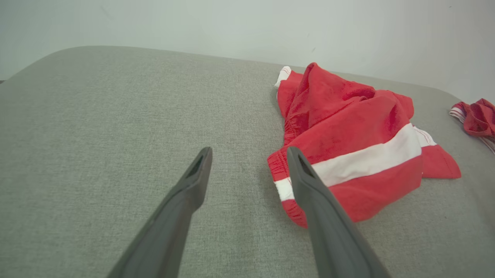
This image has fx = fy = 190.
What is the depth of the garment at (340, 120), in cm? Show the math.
Real size ≈ 15.5 cm
Opposite edges: (314, 63), (380, 209)
Size in the image = √((380 − 314)² + (209 − 63)²) = 160 px
Distance from the camera = focal length × real size / size in the image = 190 × 15.5 / 160 = 18.4 cm
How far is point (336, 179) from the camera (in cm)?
15.7
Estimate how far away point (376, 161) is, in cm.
17.4
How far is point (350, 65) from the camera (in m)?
0.599
